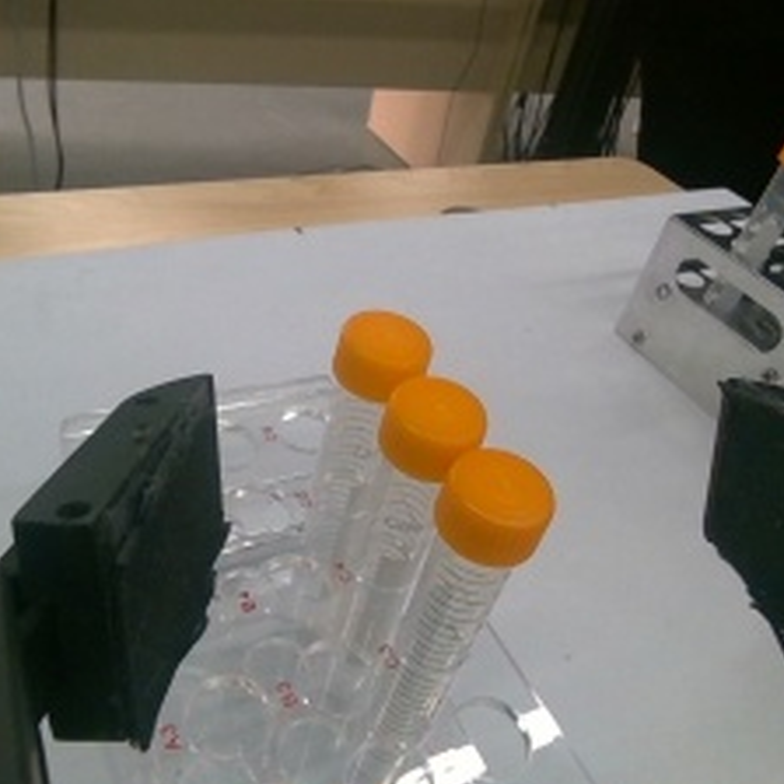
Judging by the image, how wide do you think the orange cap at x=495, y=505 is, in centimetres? 1.9 centimetres
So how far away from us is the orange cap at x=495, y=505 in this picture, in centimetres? 13.6 centimetres
